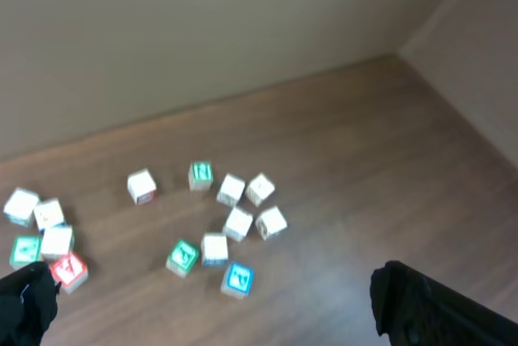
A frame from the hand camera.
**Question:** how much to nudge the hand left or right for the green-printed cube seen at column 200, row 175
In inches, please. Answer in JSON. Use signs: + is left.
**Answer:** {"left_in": 1.0}

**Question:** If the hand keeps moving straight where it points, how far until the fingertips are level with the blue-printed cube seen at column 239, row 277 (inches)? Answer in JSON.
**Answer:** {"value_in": 9.5}

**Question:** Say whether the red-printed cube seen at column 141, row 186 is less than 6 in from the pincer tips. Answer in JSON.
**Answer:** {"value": false}

